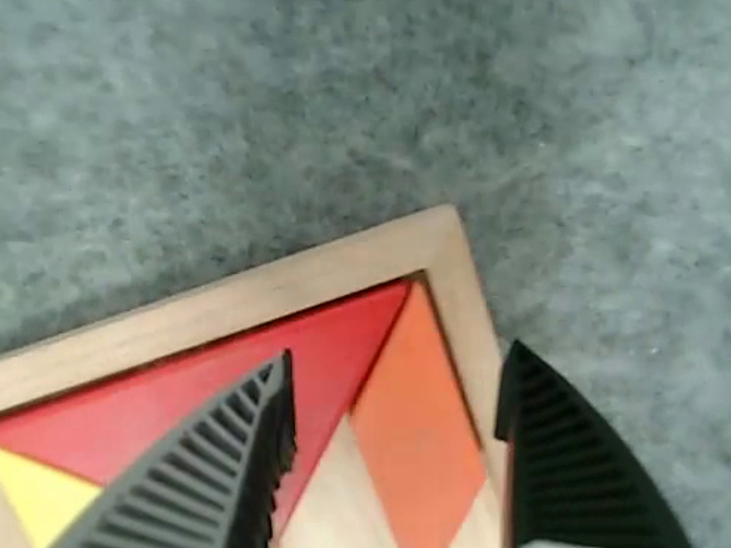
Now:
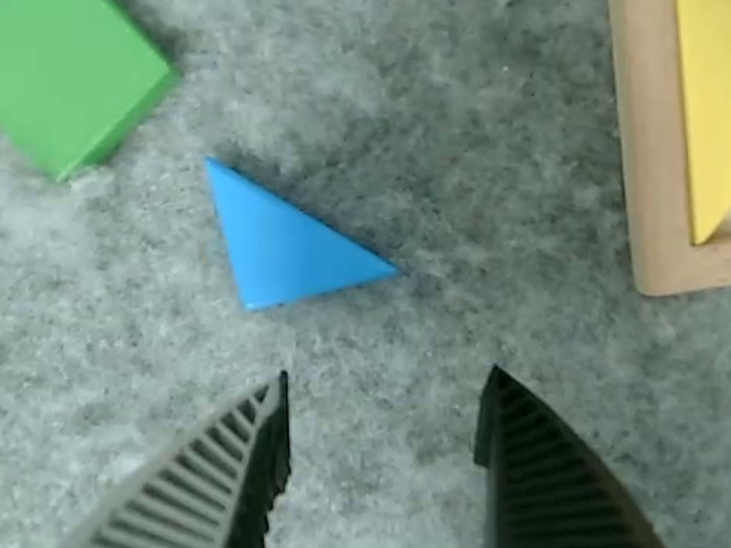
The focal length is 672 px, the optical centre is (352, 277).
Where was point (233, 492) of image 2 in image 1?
on the gripper
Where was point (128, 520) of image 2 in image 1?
on the gripper
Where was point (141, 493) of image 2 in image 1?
on the gripper
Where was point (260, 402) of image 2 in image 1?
on the gripper
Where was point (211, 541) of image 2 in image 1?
on the gripper
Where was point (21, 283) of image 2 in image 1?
out of view
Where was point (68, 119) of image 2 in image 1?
out of view
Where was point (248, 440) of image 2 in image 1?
on the gripper
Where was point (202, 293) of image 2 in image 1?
out of view
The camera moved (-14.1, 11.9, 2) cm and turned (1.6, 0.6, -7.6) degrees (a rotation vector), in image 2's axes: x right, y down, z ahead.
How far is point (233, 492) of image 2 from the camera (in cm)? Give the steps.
In image 1: it moves with the camera, so can't triangulate
Depth by eye ≈ 9.2 cm
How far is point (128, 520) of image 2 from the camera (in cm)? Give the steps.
In image 1: it moves with the camera, so can't triangulate
Depth by eye ≈ 8.6 cm
